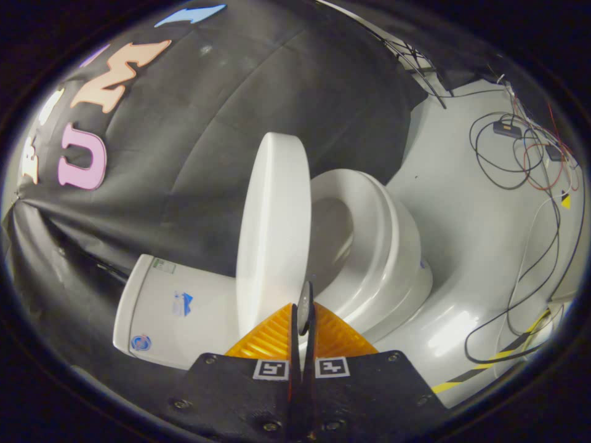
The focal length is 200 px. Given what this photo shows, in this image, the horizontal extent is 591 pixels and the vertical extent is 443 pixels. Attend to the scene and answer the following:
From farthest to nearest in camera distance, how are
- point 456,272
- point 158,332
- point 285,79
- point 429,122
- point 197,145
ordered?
point 429,122 → point 197,145 → point 285,79 → point 456,272 → point 158,332

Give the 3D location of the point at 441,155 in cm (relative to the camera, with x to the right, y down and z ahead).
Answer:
(55.7, -29.8, 58.8)

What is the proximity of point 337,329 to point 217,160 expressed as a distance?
651mm

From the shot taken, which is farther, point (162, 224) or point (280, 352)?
point (162, 224)

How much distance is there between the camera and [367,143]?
2.173ft

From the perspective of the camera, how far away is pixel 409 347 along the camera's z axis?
1.365ft

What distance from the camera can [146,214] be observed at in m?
0.644

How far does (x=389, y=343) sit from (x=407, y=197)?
603 mm

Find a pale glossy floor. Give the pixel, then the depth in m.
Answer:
[457, 246], 0.453 m

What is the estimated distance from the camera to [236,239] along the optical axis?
2.636ft

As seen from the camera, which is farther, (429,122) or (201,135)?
(429,122)

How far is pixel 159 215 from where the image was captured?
0.663 metres

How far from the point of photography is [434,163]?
612 millimetres

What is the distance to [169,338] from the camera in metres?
0.293

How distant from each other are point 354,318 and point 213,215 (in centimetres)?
64.6

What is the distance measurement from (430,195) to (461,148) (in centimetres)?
26.6

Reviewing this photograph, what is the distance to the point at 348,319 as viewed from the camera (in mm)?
232

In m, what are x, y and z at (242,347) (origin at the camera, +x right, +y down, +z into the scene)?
(-0.028, 0.075, 0.083)
